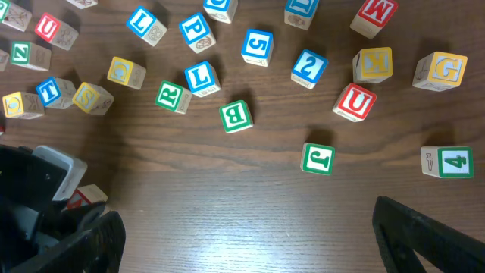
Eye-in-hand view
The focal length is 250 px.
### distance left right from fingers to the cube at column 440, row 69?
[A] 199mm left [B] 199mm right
B

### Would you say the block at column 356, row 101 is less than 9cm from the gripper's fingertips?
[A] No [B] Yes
A

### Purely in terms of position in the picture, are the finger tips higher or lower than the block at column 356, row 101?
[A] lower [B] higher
A

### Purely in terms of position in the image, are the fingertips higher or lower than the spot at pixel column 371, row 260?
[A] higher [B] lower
A

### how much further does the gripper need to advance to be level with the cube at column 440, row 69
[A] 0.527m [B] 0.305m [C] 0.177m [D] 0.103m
C

